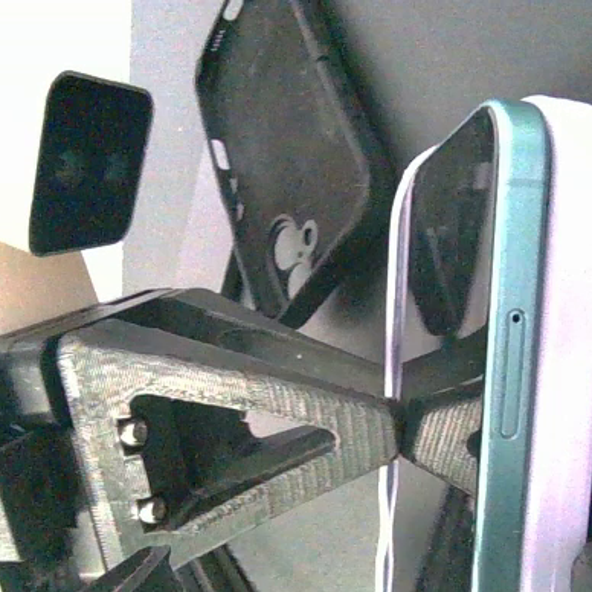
Which border of the frame, left or right, lies nearest the phone seen at (x=490, y=255)?
Right

Is the pixel column number of the phone seen at (x=490, y=255) higher than that of the image's centre column?
Yes

